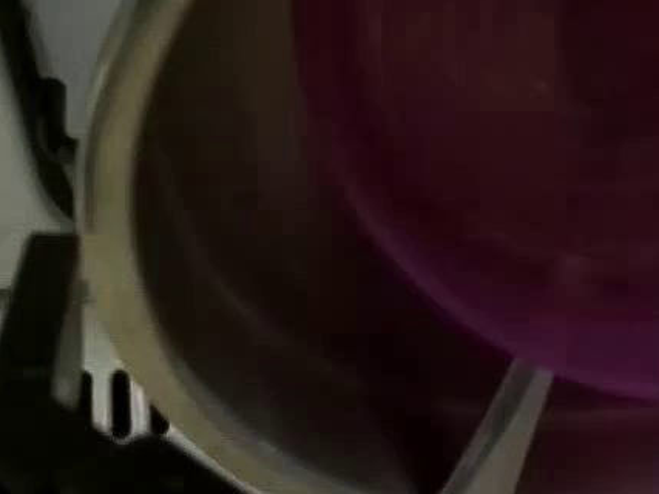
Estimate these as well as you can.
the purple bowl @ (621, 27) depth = 7.8 in
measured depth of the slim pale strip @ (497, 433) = 8.3 in
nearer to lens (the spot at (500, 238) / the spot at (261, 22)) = the spot at (261, 22)
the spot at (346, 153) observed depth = 7.7 in
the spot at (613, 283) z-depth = 8.4 in
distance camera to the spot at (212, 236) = 7.5 in
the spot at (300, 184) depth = 7.8 in
